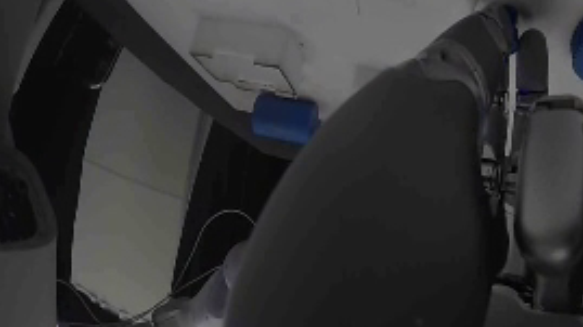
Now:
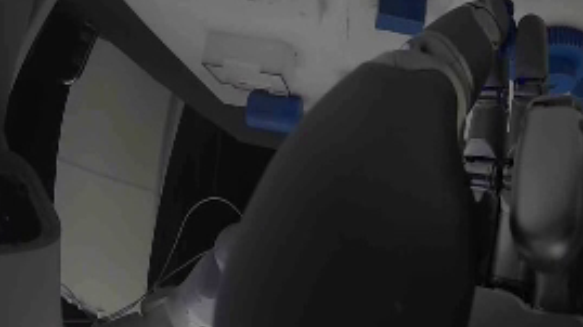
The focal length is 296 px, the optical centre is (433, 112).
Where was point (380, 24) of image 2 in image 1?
out of view
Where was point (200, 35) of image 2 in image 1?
[191, 22]
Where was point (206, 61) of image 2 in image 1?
[195, 51]
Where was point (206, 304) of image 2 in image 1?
[213, 322]
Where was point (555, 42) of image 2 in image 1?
out of view
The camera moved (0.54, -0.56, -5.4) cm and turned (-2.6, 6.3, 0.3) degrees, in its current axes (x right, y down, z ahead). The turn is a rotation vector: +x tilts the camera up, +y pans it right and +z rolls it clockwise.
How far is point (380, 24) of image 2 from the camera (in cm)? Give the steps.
Same point in image 1: out of view, so can't triangulate
Depth ~ 13.1 cm
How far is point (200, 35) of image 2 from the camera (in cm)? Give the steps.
Same point in image 1: (191, 22)
Lens distortion: too large to triangulate
Depth ~ 19.1 cm
